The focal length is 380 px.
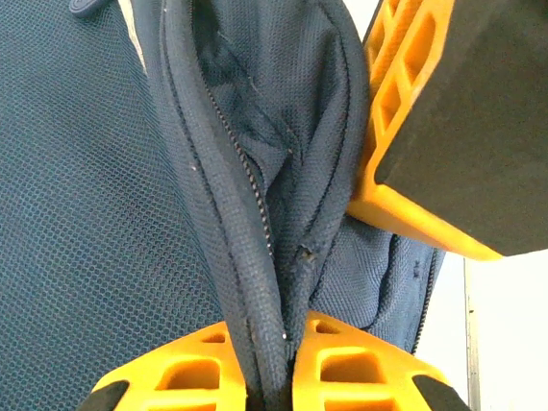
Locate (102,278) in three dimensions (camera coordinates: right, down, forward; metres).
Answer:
(-0.064, 0.027, 0.139)

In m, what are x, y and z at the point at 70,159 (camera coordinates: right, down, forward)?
(-0.087, -0.020, 0.157)

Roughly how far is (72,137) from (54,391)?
0.330 ft

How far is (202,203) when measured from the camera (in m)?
0.07

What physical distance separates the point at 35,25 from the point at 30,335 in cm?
15.3

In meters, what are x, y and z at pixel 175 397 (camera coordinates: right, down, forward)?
(-0.015, 0.030, 0.059)

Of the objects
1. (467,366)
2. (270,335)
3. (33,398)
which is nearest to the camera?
(270,335)

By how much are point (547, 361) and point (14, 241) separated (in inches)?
13.92

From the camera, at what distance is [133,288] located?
13.6 cm

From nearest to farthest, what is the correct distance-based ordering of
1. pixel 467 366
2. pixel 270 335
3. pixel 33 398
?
1. pixel 270 335
2. pixel 33 398
3. pixel 467 366

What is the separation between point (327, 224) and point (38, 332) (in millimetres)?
119

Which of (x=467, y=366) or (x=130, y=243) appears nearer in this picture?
(x=130, y=243)

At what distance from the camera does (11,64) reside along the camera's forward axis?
0.588 feet

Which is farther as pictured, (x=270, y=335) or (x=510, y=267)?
(x=510, y=267)

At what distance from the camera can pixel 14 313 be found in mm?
140

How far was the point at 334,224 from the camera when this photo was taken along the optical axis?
0.09m

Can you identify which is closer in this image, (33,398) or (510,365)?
(33,398)

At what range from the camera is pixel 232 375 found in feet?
0.21

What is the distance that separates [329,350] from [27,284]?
12.8 centimetres

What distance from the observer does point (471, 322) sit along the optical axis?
284 mm

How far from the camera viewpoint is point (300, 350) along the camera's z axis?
0.07m

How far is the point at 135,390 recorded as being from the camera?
2.39 inches

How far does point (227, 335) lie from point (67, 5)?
0.642 feet
